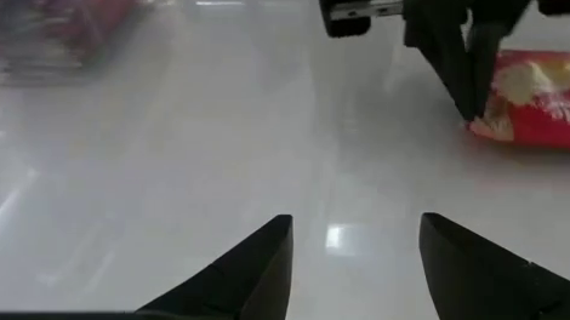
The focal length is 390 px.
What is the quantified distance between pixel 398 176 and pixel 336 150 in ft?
0.150

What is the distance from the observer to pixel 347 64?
324 mm

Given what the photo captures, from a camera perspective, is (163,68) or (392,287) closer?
(392,287)

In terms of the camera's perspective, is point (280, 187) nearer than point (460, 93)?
No

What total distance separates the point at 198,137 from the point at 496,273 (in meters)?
0.254

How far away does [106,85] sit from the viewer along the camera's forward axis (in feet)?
1.203

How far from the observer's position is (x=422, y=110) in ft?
0.894

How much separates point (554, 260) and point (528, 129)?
0.262 feet

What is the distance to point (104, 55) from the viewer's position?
38.8cm

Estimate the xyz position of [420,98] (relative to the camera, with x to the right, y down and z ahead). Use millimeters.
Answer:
(99, -45, 281)

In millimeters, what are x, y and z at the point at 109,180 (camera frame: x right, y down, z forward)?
(-121, 14, 283)

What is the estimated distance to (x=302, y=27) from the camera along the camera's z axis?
0.377m

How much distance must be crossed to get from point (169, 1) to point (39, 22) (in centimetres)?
15.8

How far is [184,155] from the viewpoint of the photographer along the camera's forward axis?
0.286 metres

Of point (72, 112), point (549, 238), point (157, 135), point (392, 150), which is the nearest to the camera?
point (549, 238)

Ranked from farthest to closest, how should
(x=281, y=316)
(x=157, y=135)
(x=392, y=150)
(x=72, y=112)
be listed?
(x=72, y=112), (x=157, y=135), (x=392, y=150), (x=281, y=316)

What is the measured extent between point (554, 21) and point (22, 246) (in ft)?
1.430

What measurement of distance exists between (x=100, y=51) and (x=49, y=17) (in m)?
0.050

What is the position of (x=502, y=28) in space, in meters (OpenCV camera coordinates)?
(0.129, -0.078, 0.222)

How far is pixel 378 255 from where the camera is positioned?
20.5 cm

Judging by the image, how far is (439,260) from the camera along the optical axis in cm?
8.8

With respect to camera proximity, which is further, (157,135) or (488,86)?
(157,135)

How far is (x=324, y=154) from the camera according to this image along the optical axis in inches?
10.31
